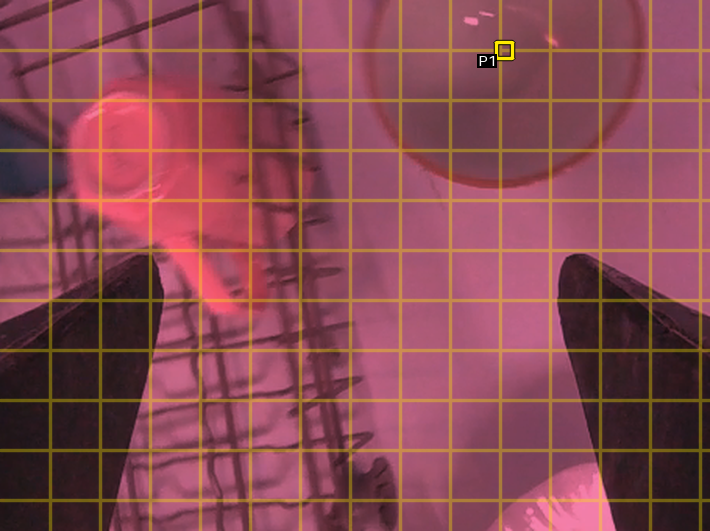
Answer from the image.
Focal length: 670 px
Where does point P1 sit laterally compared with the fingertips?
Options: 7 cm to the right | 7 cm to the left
7 cm to the right
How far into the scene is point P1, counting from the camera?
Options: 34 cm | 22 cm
34 cm
